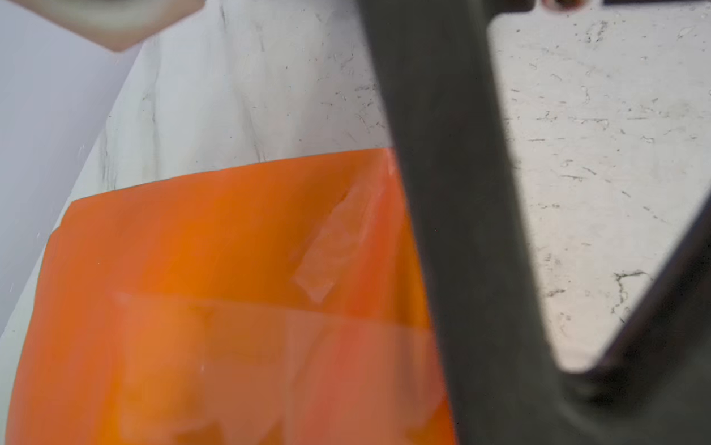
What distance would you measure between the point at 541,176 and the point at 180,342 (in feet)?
0.546

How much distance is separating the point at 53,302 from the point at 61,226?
0.040 m

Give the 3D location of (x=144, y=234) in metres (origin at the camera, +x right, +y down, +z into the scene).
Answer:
(-0.081, 0.005, 0.151)

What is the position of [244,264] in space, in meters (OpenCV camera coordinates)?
(-0.036, 0.013, 0.125)

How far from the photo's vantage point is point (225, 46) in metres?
0.365

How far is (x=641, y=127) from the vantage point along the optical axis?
0.172 m

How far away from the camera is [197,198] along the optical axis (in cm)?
14.7

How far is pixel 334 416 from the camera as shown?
8.5cm

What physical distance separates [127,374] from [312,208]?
77 millimetres

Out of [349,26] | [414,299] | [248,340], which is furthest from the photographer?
[349,26]

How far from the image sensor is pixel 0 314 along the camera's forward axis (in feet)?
1.091

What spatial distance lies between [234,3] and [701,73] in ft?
1.226

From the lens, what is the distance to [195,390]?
0.111 m

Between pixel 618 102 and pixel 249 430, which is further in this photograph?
pixel 618 102

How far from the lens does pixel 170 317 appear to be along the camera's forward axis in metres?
0.125

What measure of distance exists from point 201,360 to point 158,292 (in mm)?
32

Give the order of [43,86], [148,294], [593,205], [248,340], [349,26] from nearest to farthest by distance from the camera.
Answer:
[248,340]
[148,294]
[593,205]
[349,26]
[43,86]

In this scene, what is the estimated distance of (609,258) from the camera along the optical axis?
0.500 feet

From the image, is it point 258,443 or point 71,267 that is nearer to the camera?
point 258,443

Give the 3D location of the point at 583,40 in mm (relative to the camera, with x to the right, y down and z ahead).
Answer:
(120, -88, 206)

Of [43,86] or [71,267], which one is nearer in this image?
[71,267]

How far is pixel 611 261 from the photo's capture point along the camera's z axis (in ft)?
0.497

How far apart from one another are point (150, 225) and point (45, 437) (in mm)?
78
